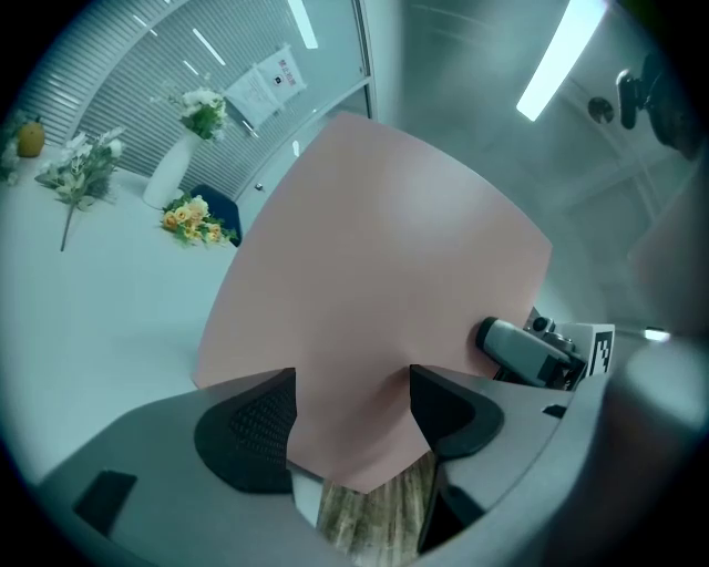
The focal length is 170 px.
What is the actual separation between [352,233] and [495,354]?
0.406 ft

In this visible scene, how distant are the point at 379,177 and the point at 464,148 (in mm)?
2884

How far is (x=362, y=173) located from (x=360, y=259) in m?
0.055

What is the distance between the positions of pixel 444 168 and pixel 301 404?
179mm

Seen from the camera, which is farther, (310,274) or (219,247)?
(219,247)

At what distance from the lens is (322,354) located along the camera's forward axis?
89 mm

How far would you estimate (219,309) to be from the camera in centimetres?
8.8

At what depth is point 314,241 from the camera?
3.59 inches

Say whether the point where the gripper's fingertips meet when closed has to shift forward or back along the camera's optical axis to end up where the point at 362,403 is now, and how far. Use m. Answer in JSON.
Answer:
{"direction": "back", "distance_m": 0.022}

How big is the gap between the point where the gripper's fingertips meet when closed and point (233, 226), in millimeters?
1107

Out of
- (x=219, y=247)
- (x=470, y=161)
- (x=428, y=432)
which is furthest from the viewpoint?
(x=470, y=161)

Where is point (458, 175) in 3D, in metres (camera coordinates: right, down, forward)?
(0.073, -0.077, 0.092)

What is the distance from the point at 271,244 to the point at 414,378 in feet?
0.365

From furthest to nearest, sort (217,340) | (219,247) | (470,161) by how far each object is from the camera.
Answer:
(470,161)
(219,247)
(217,340)

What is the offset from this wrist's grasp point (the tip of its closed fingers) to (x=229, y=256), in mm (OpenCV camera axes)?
(-384, -145, 331)

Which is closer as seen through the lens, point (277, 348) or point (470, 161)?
point (277, 348)

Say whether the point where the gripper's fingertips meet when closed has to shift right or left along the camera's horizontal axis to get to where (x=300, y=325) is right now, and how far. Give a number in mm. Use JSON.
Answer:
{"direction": "left", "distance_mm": 37}

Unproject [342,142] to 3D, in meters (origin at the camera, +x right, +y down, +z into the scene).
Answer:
(-0.007, -0.095, 0.090)

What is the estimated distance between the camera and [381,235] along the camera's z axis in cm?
9.2

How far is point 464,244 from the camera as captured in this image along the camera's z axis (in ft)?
0.301

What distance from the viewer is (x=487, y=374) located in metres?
0.100

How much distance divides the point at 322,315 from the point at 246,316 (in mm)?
47

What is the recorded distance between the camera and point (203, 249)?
1.153ft

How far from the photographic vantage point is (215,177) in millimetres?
768

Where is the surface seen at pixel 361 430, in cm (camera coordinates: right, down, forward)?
(0.6, 9.1, 8.6)

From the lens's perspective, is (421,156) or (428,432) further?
(421,156)

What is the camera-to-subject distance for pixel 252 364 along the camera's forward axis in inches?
3.48
